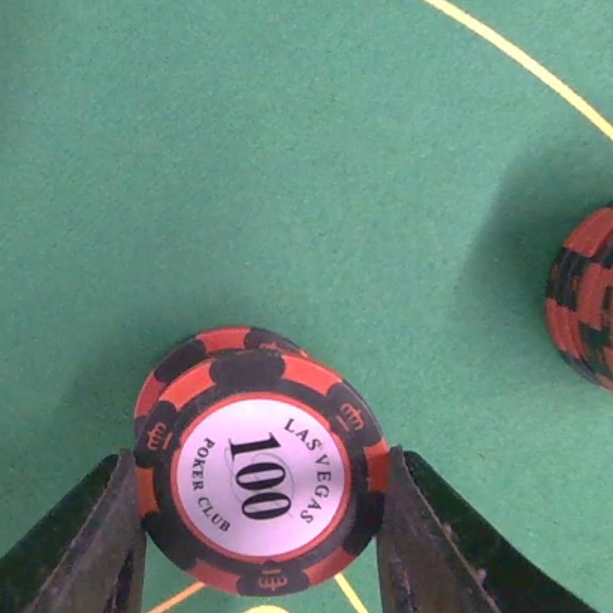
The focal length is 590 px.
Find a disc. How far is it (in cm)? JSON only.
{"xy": [262, 450], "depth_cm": 8.9}
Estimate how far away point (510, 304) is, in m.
0.114
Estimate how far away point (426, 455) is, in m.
0.117
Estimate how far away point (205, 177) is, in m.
0.110
